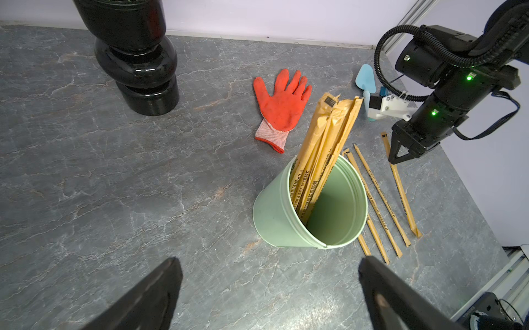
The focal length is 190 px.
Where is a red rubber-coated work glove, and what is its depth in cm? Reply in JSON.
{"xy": [281, 108], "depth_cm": 42.5}
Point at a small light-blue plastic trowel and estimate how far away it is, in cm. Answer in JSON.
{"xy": [364, 80], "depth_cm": 56.1}
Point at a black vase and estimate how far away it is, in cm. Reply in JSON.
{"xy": [134, 49], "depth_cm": 23.6}
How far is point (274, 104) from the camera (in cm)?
42.2
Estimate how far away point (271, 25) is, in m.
0.516
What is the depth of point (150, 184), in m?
0.298
